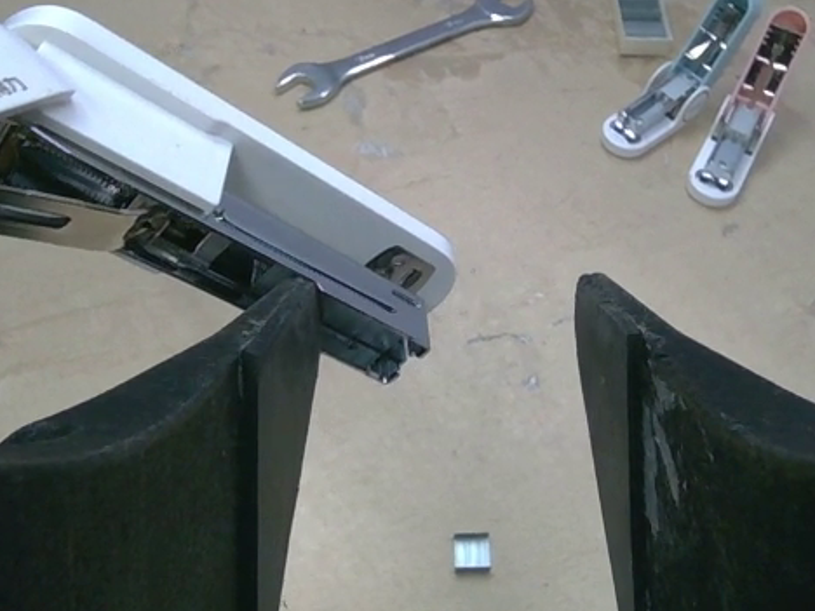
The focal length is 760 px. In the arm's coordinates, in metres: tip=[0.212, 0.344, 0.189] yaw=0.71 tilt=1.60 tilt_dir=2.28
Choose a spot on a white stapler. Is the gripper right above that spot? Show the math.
White stapler: pixel (20, 129)
Where the gripper would land: (445, 557)
Offset right in the image ~ -0.063 m
Offset up in the image ~ -0.005 m (measured in the arm's xy plane; from this camera angle, the point appears above the landing spot)
Image right, in the arm's axes = (cos(yaw), sin(yaw)) = (cos(0.71), sin(0.71)) = (0.758, 0.652)
Image up, in the arm's axes = (-sin(yaw), cos(yaw)) = (-0.652, 0.758)
Move = offset right * image right + offset up * image up = -0.063 * (0.758, 0.652) + (-0.005) * (-0.652, 0.758) = (-0.044, -0.045) m
Goal = tip + move = (0.212, 0.344) + (-0.044, -0.045) = (0.168, 0.299) m
Distance to move = sqrt((-0.044)**2 + (-0.045)**2) = 0.063 m
Lined up (within 0.02 m)? 0.063 >= 0.02, so no
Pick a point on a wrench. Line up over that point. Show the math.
Wrench: pixel (490, 14)
Where the gripper would land: (445, 557)
Offset right in the image ~ 0.024 m
Offset up in the image ~ 0.320 m
Image right, in the arm's axes = (cos(yaw), sin(yaw)) = (cos(0.71), sin(0.71)) = (0.758, 0.652)
Image up, in the arm's axes = (-sin(yaw), cos(yaw)) = (-0.652, 0.758)
Move = offset right * image right + offset up * image up = 0.024 * (0.758, 0.652) + 0.320 * (-0.652, 0.758) = (-0.190, 0.258) m
Goal = tip + move = (0.212, 0.344) + (-0.190, 0.258) = (0.022, 0.602) m
Distance to move = sqrt((-0.190)**2 + 0.258**2) = 0.320 m
Lined up before the move (within 0.02 m)? 0.320 >= 0.02, so no
